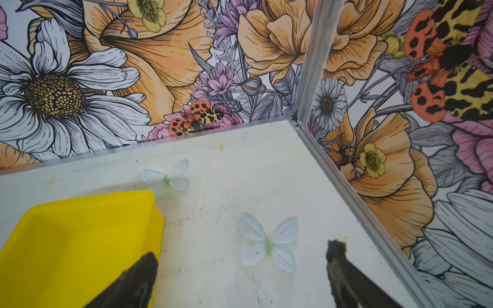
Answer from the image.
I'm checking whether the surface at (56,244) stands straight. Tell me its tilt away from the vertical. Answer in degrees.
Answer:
1
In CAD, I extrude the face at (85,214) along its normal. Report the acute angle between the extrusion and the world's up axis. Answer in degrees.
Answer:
89
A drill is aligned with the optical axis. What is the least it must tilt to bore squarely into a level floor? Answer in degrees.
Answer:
45
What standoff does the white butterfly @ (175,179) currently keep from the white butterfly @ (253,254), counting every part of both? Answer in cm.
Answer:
12.8
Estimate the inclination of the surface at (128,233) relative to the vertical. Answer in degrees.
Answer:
85
